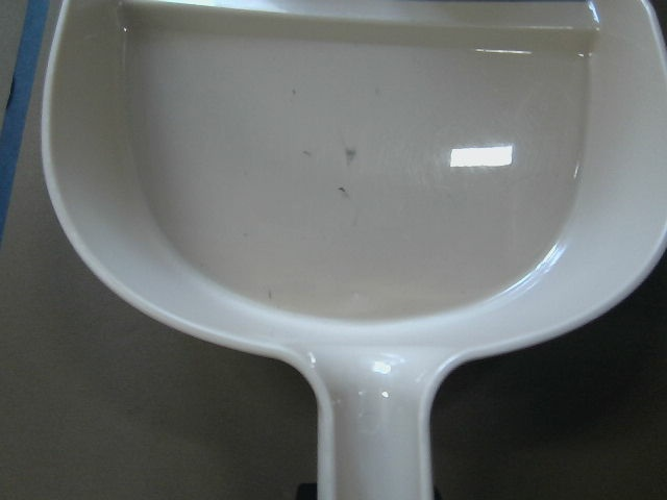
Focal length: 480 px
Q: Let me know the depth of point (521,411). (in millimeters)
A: In camera coordinates, point (521,411) has a depth of 200 millimeters.
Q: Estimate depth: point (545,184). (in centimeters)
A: Measured from the camera, point (545,184) is 20.1 centimeters away.
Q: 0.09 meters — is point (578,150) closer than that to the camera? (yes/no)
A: No
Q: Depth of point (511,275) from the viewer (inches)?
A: The distance from the camera to point (511,275) is 7.7 inches.
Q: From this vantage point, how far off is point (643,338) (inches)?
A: In this image, the depth of point (643,338) is roughly 8.0 inches.
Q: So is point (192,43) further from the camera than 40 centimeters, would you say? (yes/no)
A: No
